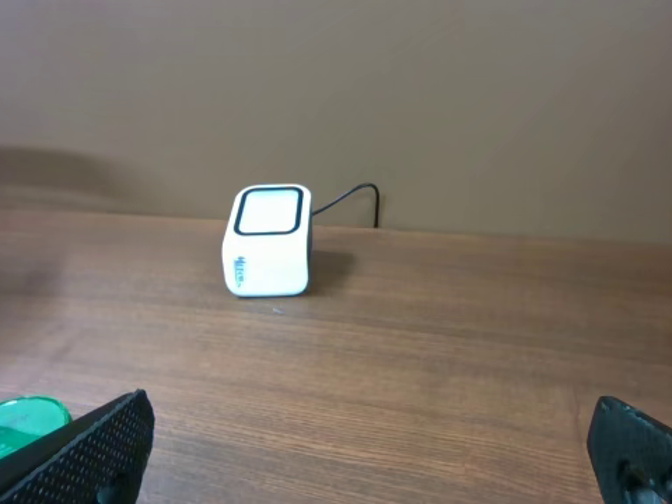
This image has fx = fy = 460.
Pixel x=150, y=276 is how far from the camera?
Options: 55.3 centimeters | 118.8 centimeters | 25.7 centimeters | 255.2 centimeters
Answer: 55.3 centimeters
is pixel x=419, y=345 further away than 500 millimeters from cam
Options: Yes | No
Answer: No
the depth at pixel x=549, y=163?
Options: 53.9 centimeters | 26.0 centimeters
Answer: 53.9 centimeters
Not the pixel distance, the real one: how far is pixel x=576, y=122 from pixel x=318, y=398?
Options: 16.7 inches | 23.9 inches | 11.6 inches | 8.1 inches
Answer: 16.7 inches
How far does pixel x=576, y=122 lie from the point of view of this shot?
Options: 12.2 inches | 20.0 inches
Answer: 20.0 inches
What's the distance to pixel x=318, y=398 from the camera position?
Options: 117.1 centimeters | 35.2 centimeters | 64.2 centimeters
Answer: 35.2 centimeters
